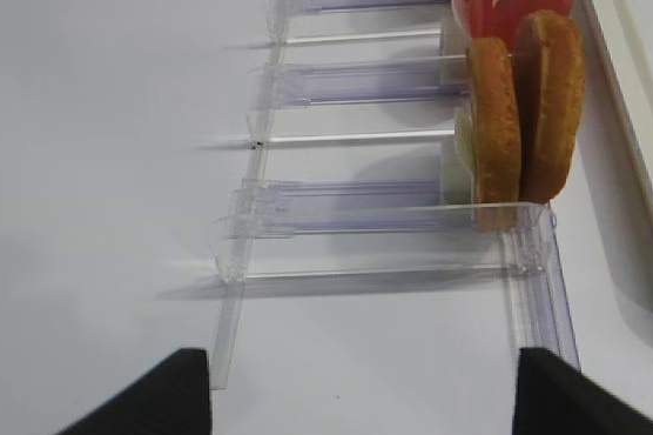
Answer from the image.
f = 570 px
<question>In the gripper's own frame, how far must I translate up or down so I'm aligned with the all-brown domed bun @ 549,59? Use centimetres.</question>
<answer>5.7 up</answer>
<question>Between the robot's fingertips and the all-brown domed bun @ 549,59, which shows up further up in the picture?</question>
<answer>the all-brown domed bun @ 549,59</answer>
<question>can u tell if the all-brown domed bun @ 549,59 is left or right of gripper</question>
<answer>right</answer>
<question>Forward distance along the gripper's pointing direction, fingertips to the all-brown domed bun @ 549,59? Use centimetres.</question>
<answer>16.6</answer>
